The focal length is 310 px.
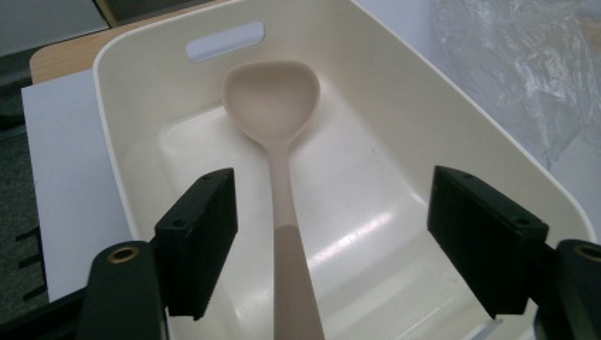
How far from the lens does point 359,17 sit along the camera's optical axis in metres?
0.248

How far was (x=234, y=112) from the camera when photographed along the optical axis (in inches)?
10.65

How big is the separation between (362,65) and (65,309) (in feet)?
0.856

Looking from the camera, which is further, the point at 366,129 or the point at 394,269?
the point at 366,129

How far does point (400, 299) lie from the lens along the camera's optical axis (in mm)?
217

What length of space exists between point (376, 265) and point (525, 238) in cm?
17.4

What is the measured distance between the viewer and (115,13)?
4.555ft

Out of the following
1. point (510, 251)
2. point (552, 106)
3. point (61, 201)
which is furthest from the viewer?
point (552, 106)

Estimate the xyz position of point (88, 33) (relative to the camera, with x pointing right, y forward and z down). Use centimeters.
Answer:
(-84.8, 121.9, -54.8)

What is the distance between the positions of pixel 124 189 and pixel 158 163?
0.114 m

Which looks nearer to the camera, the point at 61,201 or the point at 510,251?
the point at 510,251

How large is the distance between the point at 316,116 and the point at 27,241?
99.4 cm

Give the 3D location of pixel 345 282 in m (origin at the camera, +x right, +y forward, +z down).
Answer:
(0.032, 0.223, 0.082)

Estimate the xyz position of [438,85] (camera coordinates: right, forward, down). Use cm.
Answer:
(9.4, 20.9, -5.8)

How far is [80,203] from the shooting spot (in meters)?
0.251

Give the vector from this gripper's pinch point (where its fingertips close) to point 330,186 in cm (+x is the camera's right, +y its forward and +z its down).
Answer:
(1.6, 15.0, 0.6)

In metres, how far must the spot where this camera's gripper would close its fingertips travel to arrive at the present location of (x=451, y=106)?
0.140

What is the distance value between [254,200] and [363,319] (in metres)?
0.121

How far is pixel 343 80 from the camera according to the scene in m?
0.301

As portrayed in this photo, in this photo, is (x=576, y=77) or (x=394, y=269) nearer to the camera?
(x=394, y=269)

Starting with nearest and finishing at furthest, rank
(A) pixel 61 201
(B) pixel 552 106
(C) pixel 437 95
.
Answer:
(C) pixel 437 95 < (A) pixel 61 201 < (B) pixel 552 106

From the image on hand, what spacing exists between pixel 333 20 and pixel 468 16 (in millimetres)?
223

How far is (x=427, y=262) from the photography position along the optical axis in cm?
23.1

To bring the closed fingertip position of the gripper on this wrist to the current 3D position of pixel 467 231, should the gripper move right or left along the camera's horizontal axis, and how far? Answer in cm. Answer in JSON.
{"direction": "right", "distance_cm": 3.5}

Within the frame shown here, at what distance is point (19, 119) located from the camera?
1.044 metres

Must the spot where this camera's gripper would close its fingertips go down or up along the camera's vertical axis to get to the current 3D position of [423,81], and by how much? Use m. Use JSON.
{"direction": "up", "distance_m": 0.071}

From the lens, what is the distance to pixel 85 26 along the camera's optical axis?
1.198 m
